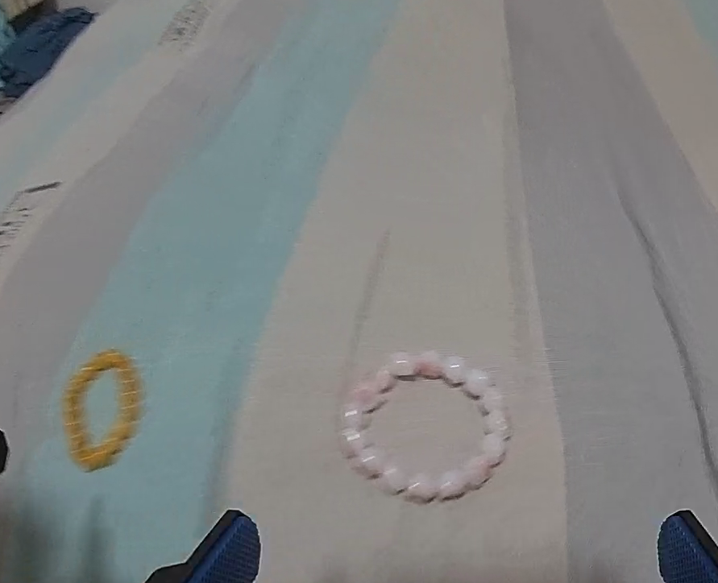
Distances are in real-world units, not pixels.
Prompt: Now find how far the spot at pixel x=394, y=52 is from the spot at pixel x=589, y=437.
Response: 45.8 cm

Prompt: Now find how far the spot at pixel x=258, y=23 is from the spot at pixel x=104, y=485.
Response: 67.1 cm

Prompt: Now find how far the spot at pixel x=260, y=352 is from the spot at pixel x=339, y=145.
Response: 19.7 cm

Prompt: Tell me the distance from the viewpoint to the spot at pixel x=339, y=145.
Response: 38.2 cm

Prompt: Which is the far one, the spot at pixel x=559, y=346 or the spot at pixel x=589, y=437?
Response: The spot at pixel x=559, y=346

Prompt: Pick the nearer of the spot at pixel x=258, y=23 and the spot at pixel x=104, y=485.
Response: The spot at pixel x=104, y=485

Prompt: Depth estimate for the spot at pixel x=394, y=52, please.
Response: 50.3 cm

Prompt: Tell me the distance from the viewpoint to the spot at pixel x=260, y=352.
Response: 25.3 cm

